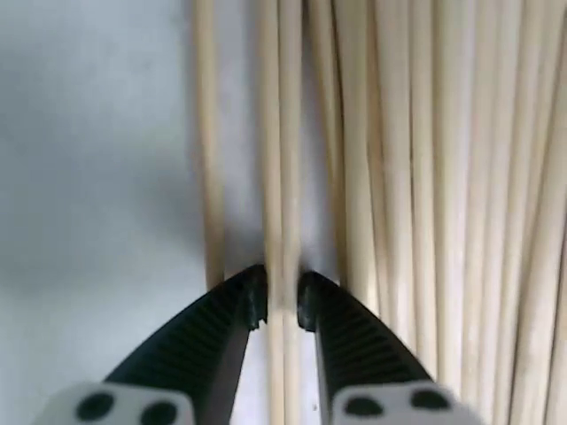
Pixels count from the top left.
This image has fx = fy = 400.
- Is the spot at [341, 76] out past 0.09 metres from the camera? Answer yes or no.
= Yes
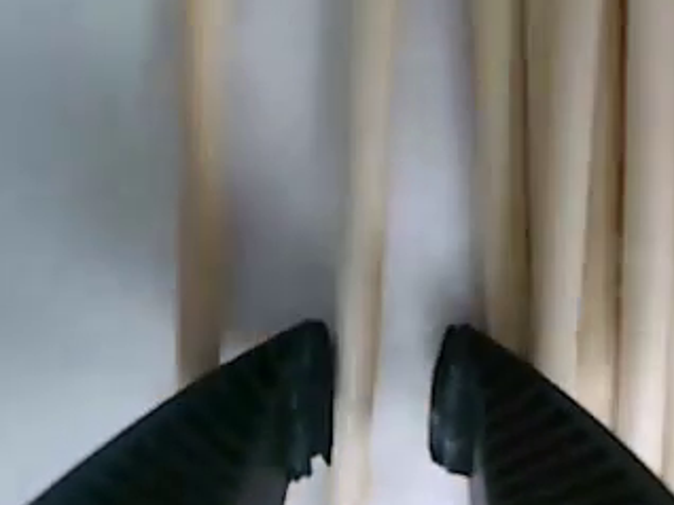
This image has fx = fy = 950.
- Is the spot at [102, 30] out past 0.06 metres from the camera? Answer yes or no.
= Yes
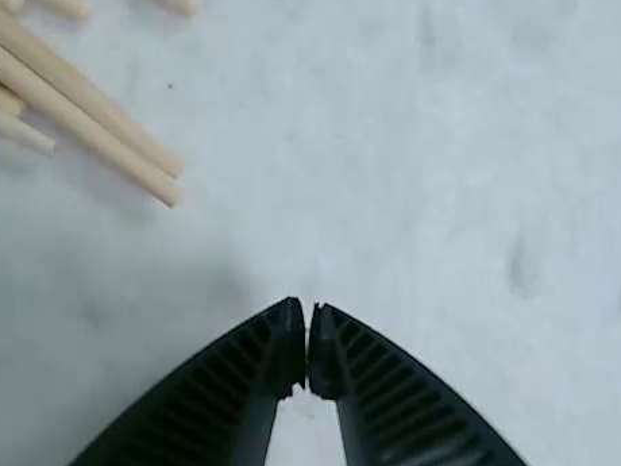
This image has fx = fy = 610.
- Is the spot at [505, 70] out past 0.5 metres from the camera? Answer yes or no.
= No
